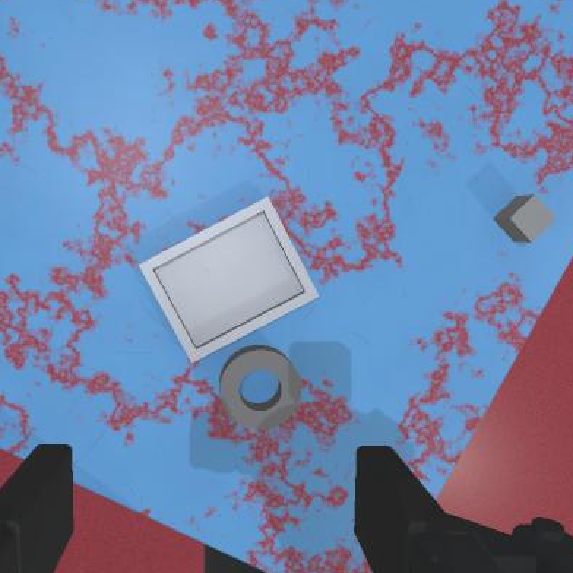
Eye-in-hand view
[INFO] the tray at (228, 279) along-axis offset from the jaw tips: 30 centimetres
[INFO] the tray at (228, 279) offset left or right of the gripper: 1 centimetre right
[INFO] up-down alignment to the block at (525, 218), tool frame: 7 centimetres up
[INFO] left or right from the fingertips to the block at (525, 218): right
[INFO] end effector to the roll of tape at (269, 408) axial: 29 centimetres
